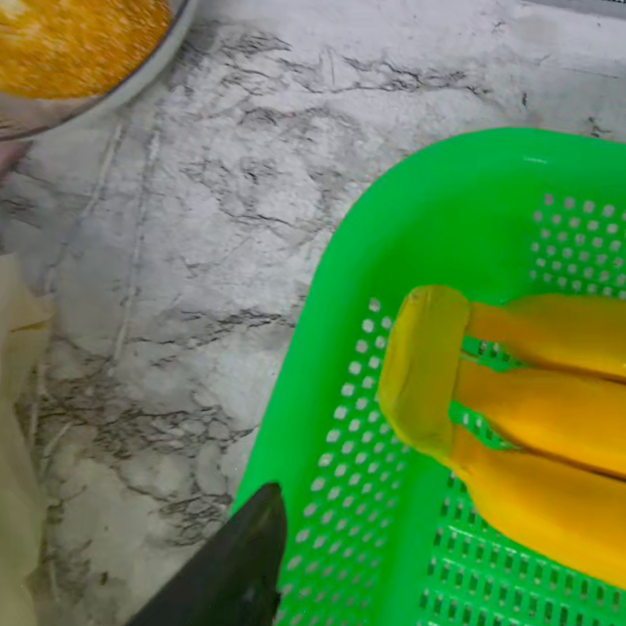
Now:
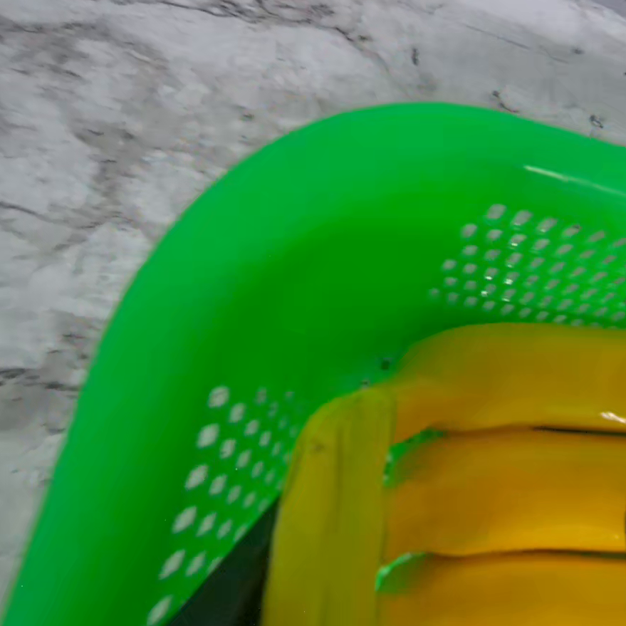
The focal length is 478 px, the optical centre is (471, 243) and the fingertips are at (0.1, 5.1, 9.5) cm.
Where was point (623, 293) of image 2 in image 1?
out of view
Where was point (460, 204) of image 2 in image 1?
[523, 194]
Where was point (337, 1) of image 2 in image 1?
[468, 67]
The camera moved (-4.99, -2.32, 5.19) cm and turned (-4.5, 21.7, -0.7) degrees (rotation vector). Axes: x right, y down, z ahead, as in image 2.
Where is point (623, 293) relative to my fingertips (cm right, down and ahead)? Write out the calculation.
In image 1: out of view, so can't triangulate
Estimated depth ≈ 14.8 cm
Right of the camera = (x - centre x) × depth / focal length = (623 - 471) × 14.8 / 478 = 4.7 cm
Down from the camera = (y - centre y) × depth / focal length = (293 - 243) × 14.8 / 478 = 1.5 cm
From the fingertips = (right, down, depth) - fingertips = (4.7, 1.5, 14.8) - (0.1, 5.1, 9.5) = (4.6, -3.6, 5.3) cm
Is that point where the fingertips would close? no
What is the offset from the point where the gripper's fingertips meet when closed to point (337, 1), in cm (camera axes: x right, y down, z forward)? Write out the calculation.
In image 1: (468, 67)
Lens distortion: small
Without the rotation = (468, 67) rotated by (4.5, -21.7, 0.7) degrees = (276, 5)
Parallax in x = 276 - 337 = -61 px
Pixels from centre = 276 - 471 = -195 px
Depth = (focal length × move right - pixels from centre × move ahead) / parallax = (478 × (-4.99) - (-195) × 5.19) / (-61) = (-2385.22 - (-1012.05)) / (-61) = -1373.17 / (-61) = 22.5 cm
Right of the camera ≈ -6.3 cm
Down from the camera ≈ -10.7 cm
From the fingertips = (right, down, depth) - fingertips = (-6.3, -10.7, 22.5) - (0.1, 5.1, 9.5) = (-6.4, -15.8, 13.0) cm
Is that point where the fingertips would close? no
